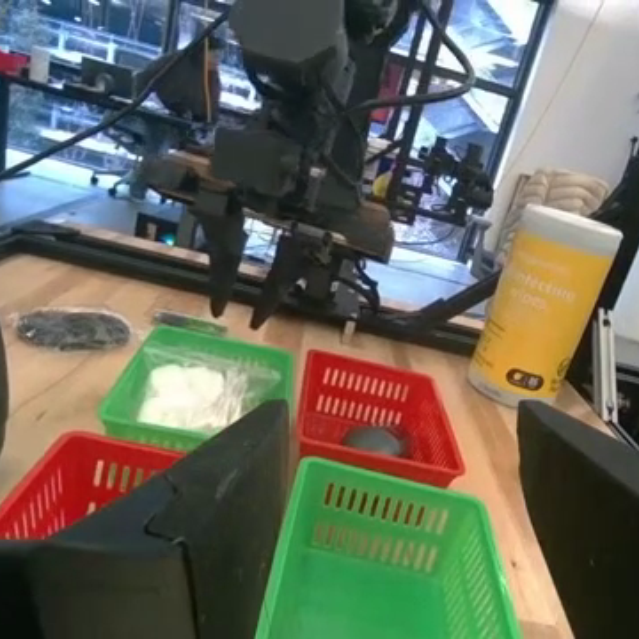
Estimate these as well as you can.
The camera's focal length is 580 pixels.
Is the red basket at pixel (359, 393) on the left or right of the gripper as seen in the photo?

Left

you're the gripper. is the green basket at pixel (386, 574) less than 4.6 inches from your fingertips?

No

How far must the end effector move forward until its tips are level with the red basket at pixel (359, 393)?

About 36 centimeters

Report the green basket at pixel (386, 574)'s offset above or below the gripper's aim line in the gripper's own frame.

20 centimeters down

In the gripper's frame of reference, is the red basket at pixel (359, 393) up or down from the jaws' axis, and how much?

17 centimeters down

